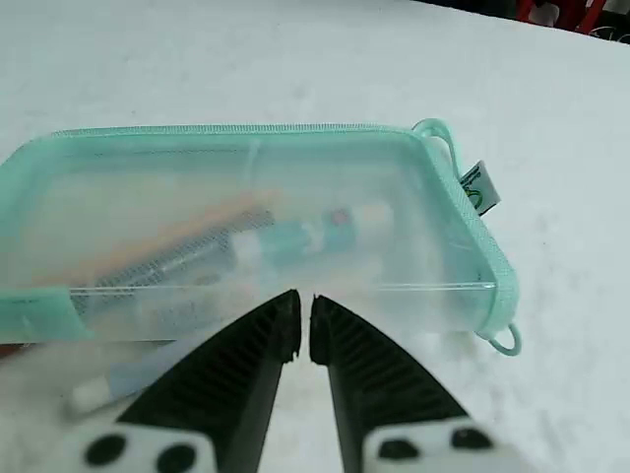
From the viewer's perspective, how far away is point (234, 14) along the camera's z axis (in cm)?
36.4

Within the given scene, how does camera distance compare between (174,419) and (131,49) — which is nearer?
(174,419)

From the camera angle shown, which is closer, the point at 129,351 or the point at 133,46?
the point at 129,351

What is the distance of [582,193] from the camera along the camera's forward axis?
0.986ft

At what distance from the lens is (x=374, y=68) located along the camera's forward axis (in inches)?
13.72

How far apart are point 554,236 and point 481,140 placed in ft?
0.282

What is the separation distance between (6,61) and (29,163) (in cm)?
11.4

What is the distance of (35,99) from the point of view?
0.277 metres

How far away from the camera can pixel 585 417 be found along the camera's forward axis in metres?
0.211

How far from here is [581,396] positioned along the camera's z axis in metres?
0.217

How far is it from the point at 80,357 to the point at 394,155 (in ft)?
0.649

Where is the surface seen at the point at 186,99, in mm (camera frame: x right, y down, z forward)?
(-93, -92, 297)

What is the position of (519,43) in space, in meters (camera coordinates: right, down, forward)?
(0.175, -0.175, 0.403)

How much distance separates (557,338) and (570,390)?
0.090 feet

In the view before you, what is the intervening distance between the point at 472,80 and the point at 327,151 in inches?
6.42

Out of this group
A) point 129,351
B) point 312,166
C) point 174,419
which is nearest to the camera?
point 174,419

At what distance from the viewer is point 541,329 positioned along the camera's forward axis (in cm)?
23.6

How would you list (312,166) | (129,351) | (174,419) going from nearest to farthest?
(174,419)
(129,351)
(312,166)

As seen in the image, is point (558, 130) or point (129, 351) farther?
point (558, 130)

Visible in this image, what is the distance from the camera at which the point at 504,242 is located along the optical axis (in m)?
0.265

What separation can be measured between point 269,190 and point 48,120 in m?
0.143

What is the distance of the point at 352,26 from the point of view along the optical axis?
379 mm

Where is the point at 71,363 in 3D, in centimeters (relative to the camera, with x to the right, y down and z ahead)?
(-10.5, 5.2, 18.4)
